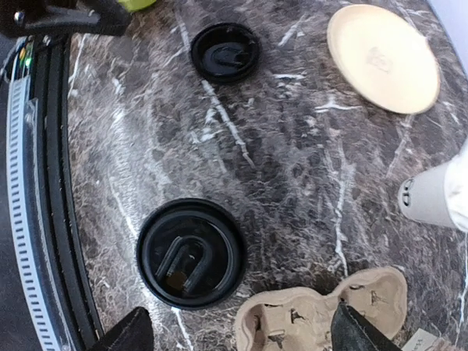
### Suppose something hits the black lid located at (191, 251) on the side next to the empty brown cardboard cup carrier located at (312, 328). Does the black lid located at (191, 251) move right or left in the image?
left

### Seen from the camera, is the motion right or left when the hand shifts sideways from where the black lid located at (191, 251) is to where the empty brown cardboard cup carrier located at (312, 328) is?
right

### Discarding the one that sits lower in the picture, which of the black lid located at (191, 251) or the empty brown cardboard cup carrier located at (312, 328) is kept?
the black lid

